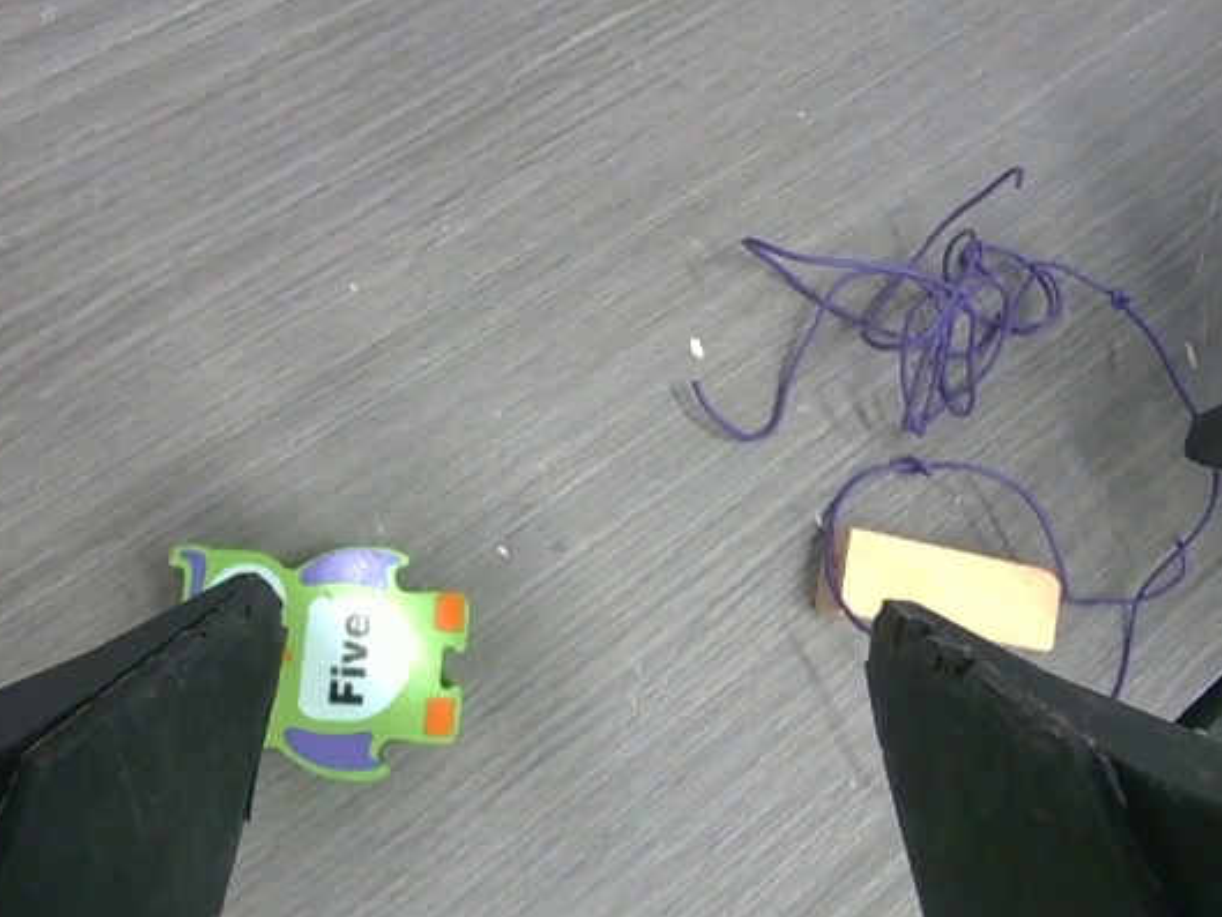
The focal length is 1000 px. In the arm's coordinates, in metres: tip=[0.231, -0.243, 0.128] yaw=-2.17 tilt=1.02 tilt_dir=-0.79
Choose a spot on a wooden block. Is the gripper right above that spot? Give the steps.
Wooden block: at (999, 597)
Where the gripper would land: (460, 616)
Gap right in the image: about 0.161 m
Gap up in the image: about 0.006 m
Image right, in the arm's axes = (cos(yaw), sin(yaw)) = (cos(-2.17), sin(-2.17)) = (-0.564, -0.826)
Image up, in the arm's axes = (-sin(yaw), cos(yaw)) = (0.826, -0.564)
Move = gap right * image right + gap up * image up = 0.161 * (-0.564, -0.826) + 0.006 * (0.826, -0.564) = (-0.086, -0.136) m
Target = tip + move = (0.231, -0.243) + (-0.086, -0.136) = (0.145, -0.379) m
Distance to move = sqrt((-0.086)^2 + (-0.136)^2) = 0.161 m
Lined up (within 0.02 m)? 0.161 >= 0.02, so no
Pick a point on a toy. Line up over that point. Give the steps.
Toy: at (366, 696)
Where the gripper would land: (460, 616)
Gap right in the image: about -0.022 m
Gap up in the image: about -0.019 m
Image right, in the arm's axes = (cos(yaw), sin(yaw)) = (cos(-2.17), sin(-2.17)) = (-0.564, -0.826)
Image up, in the arm's axes = (-sin(yaw), cos(yaw)) = (0.826, -0.564)
Move = gap right * image right + gap up * image up = -0.022 * (-0.564, -0.826) + (-0.019) * (0.826, -0.564) = (-0.003, 0.029) m
Target = tip + move = (0.231, -0.243) + (-0.003, 0.029) = (0.228, -0.214) m
Distance to move = sqrt((-0.003)^2 + 0.029^2) = 0.029 m
Already lined up (within 0.02 m)? 0.029 >= 0.02, so no
